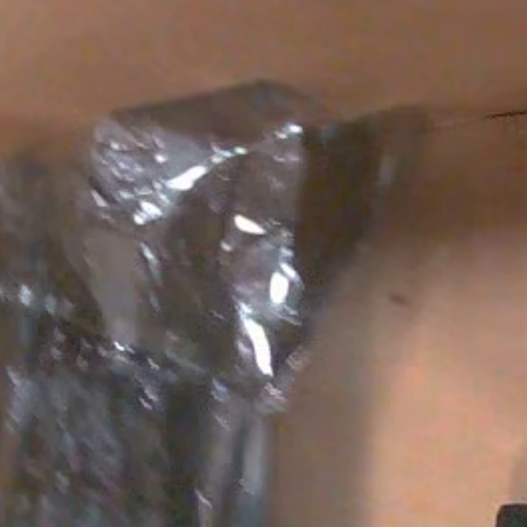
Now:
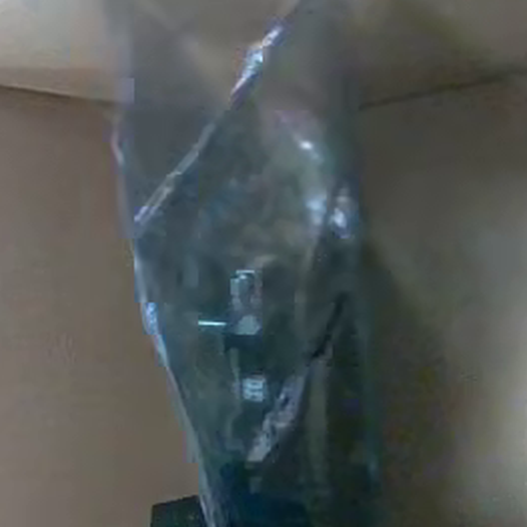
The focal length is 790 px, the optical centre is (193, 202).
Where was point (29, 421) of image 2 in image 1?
out of view
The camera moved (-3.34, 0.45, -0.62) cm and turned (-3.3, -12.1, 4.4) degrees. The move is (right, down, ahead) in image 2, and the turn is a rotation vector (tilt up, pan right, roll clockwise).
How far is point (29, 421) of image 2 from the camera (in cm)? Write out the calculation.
In image 1: out of view, so can't triangulate
Depth by eye ≈ 25.8 cm
